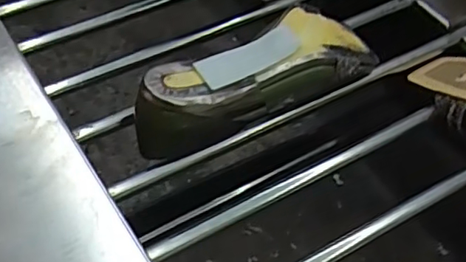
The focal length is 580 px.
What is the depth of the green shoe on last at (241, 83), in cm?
49.8
